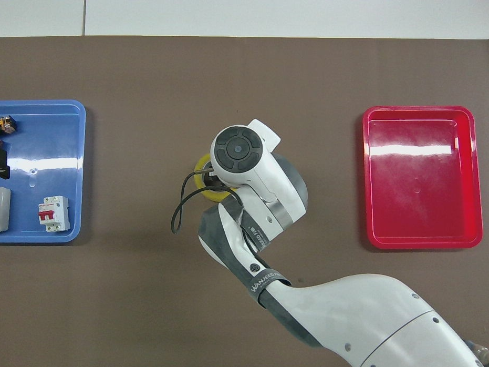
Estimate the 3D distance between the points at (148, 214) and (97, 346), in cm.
31.7
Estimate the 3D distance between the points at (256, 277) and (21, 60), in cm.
81.9
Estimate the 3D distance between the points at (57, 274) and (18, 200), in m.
0.20
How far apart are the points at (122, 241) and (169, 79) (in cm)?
40.8
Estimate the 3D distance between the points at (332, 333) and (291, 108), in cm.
60.0
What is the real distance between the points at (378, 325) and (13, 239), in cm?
79.2
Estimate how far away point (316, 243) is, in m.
0.84
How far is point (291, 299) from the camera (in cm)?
43.7
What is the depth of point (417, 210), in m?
0.85
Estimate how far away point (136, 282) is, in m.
0.84
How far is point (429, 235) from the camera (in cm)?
84.3
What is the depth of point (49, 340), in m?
0.81
